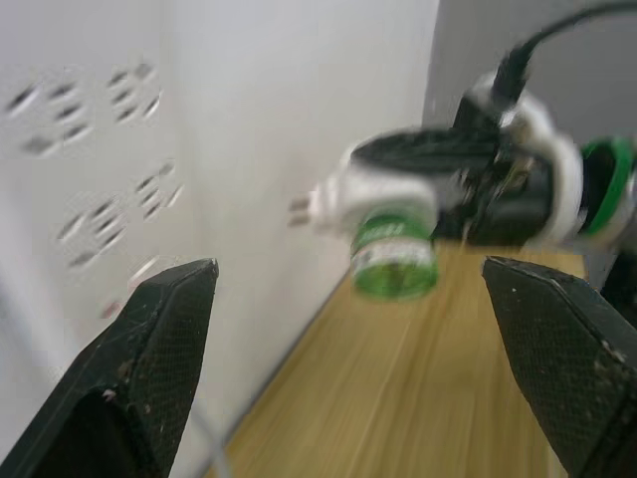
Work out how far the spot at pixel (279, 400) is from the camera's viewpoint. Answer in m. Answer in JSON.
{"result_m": 0.374}
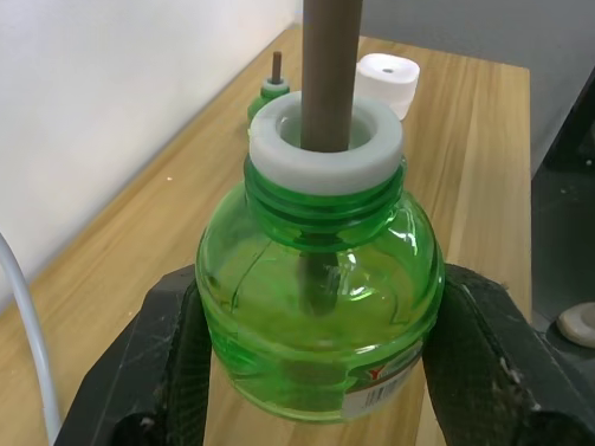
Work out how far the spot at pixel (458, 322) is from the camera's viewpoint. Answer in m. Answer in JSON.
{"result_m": 0.076}
